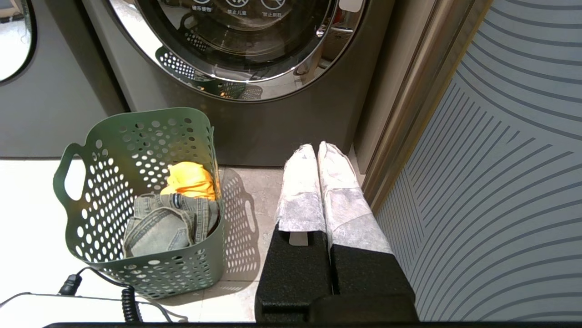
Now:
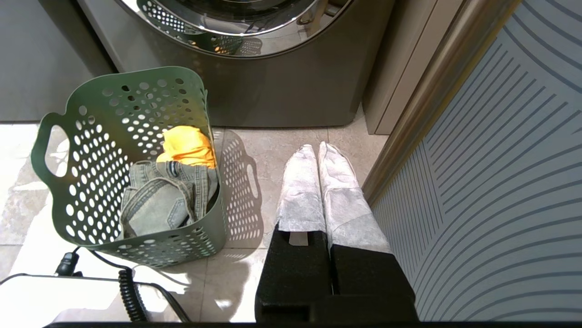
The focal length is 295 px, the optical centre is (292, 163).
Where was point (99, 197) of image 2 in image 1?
[106, 223]
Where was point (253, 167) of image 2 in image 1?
[251, 203]
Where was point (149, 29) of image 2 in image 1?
[163, 76]
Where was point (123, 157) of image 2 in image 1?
[129, 190]
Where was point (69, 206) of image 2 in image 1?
[80, 228]
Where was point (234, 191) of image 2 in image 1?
[233, 225]
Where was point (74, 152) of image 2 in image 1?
[89, 180]
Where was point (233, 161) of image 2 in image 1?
[232, 197]
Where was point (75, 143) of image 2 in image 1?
[90, 172]
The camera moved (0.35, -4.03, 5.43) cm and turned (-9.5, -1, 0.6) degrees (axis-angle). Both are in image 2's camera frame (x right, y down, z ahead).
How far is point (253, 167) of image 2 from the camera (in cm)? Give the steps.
Same point in image 1: (251, 203)
Lens distortion: small
With the camera's turn undone = (251, 203) rotated by (9.5, 1, -0.6) degrees = (257, 154)
Parallax in y = 154 − 167 = -13 px
Pixels from centre = 154 − 163 = -9 px
Depth = (focal length × move down − pixels from centre × move ahead) / parallax = (295 × (-4.03) − (-9) × 5.43) / (-13) = (-1188.85 − (-48.87)) / (-13) = -1139.98 / (-13) = 87.7 cm
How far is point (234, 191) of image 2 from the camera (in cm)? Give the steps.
Same point in image 1: (233, 225)
Lens distortion: small
With the camera's turn undone = (233, 225) rotated by (9.5, 1, -0.6) degrees = (240, 176)
Parallax in y = 176 − 191 = -15 px
Pixels from centre = 176 − 163 = 13 px
Depth = (focal length × move down − pixels from centre × move ahead) / parallax = (295 × (-4.03) − 13 × 5.43) / (-15) = (-1188.85 − 70.59) / (-15) = -1259.44 / (-15) = 84.0 cm
